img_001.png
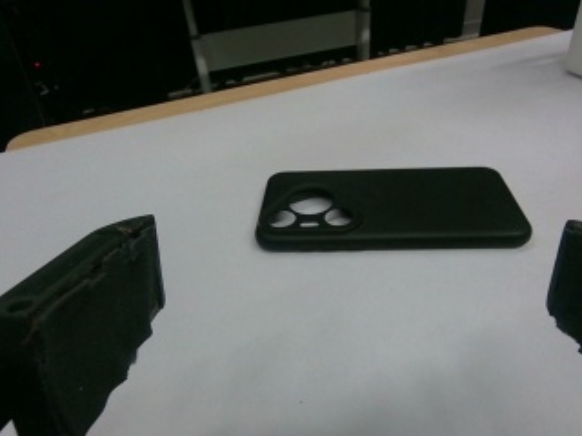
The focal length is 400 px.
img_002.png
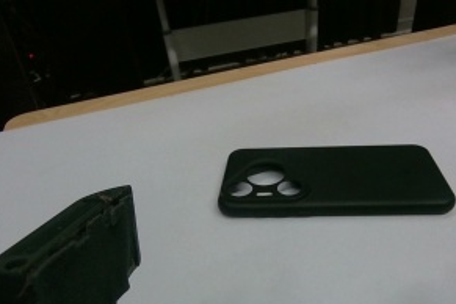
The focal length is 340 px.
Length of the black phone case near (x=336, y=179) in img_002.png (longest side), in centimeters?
16.1

